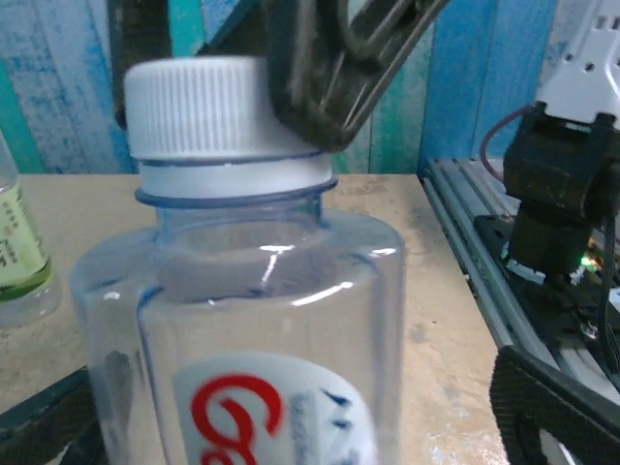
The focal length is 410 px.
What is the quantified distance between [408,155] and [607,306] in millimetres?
394

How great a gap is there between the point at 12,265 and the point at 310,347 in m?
0.352

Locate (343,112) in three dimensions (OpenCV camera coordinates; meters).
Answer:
(0.005, -0.017, 0.056)

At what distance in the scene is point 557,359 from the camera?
30.2 cm

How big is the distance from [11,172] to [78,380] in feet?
0.992

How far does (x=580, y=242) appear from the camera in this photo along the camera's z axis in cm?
33.3

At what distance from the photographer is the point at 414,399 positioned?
27.3cm

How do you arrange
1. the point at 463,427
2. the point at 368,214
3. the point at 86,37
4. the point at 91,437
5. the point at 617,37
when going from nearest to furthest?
the point at 91,437 → the point at 463,427 → the point at 617,37 → the point at 368,214 → the point at 86,37

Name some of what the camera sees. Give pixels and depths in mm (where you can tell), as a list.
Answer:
- clear bottle (272, 322)
- metal rail (477, 261): 416 mm
- green-label bottle (3, 240): 301 mm

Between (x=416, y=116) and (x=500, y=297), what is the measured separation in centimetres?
35.3

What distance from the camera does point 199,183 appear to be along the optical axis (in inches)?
2.05

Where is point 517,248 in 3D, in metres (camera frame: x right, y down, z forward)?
(0.190, 0.015, 0.368)

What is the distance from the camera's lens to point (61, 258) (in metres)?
0.426

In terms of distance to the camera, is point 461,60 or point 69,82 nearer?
point 461,60

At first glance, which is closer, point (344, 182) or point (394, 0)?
point (394, 0)

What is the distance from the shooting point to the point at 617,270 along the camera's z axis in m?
0.390

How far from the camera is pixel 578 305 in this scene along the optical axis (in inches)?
13.19

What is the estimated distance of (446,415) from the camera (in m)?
0.262
